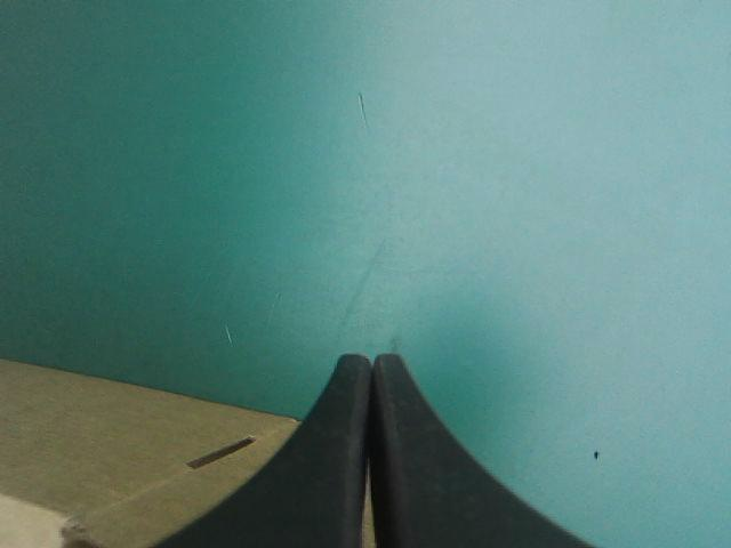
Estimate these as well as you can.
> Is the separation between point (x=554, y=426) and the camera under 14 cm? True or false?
False.
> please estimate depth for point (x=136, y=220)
33.3 cm.
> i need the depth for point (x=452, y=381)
29.4 cm.
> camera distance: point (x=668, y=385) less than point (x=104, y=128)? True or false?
True.
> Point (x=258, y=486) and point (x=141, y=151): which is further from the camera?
Point (x=141, y=151).
